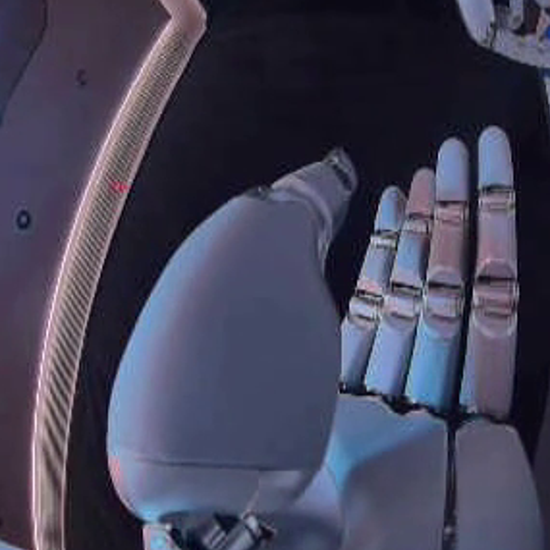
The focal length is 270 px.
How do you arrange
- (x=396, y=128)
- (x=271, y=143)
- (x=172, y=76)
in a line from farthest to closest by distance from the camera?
(x=172, y=76) → (x=271, y=143) → (x=396, y=128)

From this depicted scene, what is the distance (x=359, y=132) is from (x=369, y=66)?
239mm

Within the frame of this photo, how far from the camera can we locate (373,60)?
2.452 feet

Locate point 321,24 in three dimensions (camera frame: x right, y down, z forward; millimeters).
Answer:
(182, -887, 916)

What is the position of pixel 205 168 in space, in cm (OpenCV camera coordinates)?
(-30.8, -36.1, 107.3)

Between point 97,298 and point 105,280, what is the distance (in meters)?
0.079

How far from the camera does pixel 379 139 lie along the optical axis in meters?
0.692

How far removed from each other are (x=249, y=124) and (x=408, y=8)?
755 mm

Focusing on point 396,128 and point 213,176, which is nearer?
point 396,128

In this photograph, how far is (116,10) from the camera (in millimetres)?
1122

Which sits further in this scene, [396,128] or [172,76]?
[172,76]

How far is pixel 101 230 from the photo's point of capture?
44.91 inches

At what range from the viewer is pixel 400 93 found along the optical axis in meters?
0.673

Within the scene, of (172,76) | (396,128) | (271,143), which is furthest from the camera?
(172,76)

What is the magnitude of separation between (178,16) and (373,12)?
1.466 meters

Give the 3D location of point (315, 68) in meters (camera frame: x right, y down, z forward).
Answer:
(0.146, -0.650, 0.881)

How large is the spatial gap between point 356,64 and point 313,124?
25.3 centimetres

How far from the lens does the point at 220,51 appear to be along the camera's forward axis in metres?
1.301

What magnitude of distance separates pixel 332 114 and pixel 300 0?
73.5 cm

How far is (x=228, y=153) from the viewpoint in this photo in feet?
3.341

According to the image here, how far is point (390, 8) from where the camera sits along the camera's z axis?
736 millimetres

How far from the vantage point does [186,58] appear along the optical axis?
153.8 centimetres

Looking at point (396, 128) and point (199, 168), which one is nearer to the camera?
point (396, 128)
